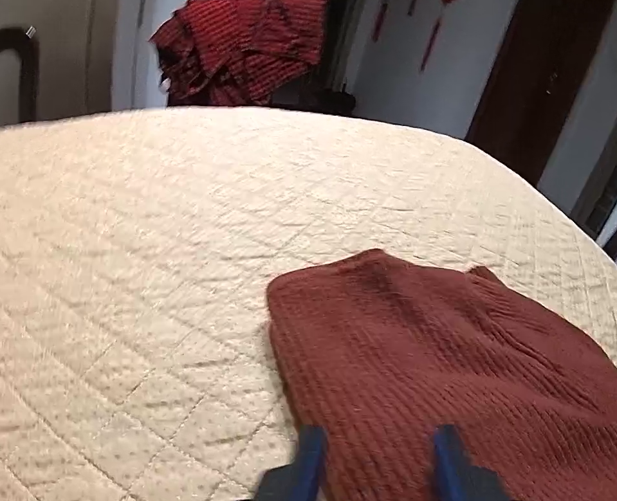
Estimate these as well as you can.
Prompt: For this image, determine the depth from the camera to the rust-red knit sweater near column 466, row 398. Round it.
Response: The distance between the camera and the rust-red knit sweater near column 466, row 398 comes out to 6 in.

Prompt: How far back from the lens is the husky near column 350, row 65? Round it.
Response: This photo doesn't show any husky.

